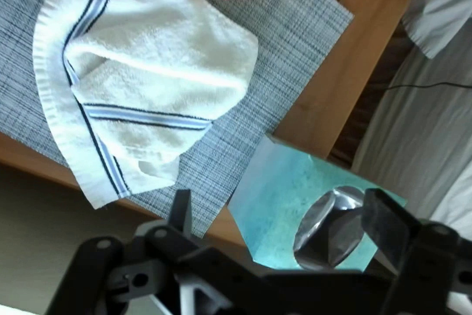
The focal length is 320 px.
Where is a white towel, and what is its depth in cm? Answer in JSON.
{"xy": [144, 62], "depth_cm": 33.5}
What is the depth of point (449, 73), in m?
0.59
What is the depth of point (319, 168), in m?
0.28
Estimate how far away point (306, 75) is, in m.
0.39
